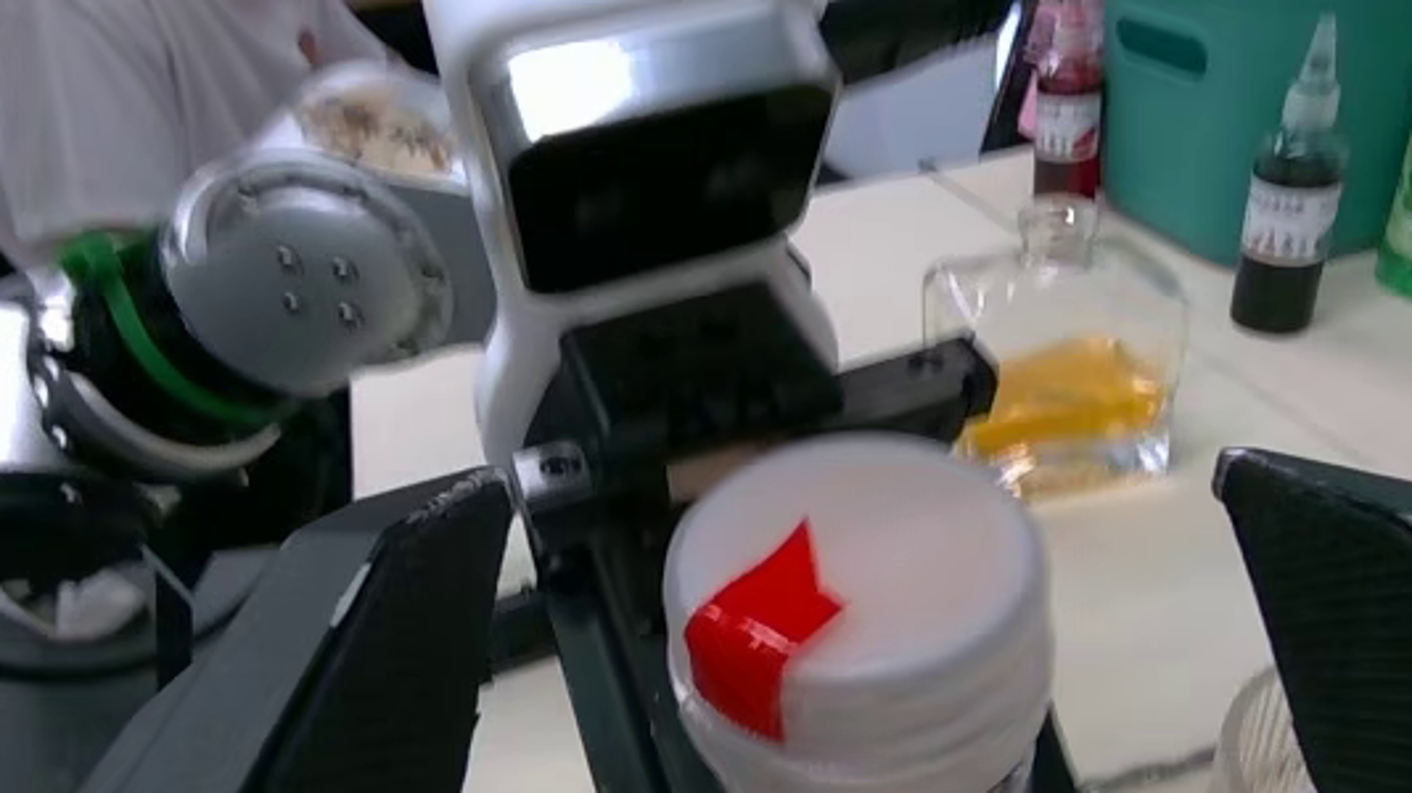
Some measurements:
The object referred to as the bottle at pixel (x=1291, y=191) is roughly 14.5 cm long.
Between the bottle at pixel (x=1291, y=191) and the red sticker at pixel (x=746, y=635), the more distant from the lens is the bottle.
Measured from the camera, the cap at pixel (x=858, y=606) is 9.2 cm away.
